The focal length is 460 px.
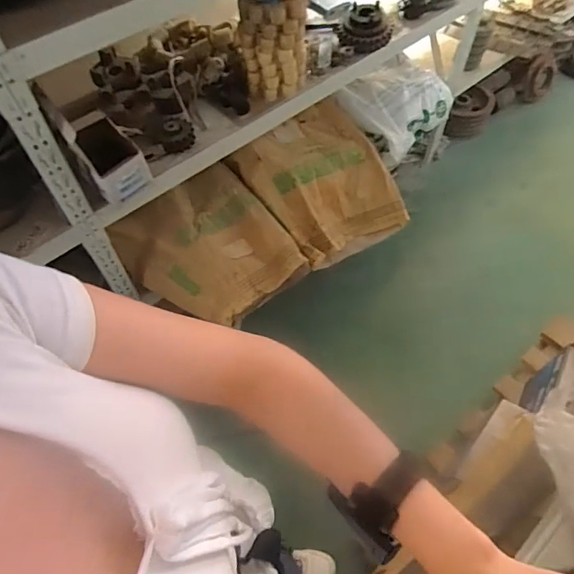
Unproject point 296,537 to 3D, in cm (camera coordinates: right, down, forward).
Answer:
(2.7, 69.0, 126.9)

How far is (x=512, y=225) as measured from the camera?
6.114 ft

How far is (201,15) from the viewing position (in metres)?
1.210

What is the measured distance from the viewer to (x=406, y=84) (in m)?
1.557

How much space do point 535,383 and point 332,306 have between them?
0.774 metres

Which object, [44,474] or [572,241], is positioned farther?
[572,241]

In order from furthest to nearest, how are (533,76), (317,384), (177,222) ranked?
(533,76), (177,222), (317,384)

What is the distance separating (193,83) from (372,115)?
2.095 ft

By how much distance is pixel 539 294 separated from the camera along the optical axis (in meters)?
1.720

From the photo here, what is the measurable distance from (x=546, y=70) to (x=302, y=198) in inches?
65.44

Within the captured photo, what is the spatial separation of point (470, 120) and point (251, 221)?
4.443 ft

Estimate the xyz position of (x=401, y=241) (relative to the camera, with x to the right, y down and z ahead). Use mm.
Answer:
(479, -191, 1920)

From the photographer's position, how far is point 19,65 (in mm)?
666

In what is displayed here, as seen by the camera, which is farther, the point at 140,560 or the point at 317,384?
the point at 317,384

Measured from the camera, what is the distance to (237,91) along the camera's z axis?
1113 mm

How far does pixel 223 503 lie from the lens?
0.303 m

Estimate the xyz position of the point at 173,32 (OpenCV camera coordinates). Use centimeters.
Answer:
(-29.2, -65.6, 118.6)

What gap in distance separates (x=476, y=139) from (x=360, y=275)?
0.876 metres

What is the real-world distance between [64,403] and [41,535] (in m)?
0.059

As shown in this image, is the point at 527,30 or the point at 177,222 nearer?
the point at 177,222

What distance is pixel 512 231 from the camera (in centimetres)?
185.9

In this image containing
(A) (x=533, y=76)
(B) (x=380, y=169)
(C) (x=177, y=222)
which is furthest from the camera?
(A) (x=533, y=76)

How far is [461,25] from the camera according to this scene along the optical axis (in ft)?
6.103
